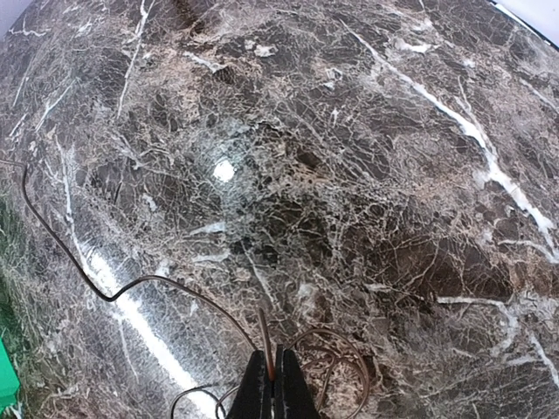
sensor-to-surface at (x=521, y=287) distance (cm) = 12.2
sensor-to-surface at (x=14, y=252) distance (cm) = 21.8
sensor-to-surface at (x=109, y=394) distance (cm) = 16.4
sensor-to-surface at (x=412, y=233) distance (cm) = 14.5
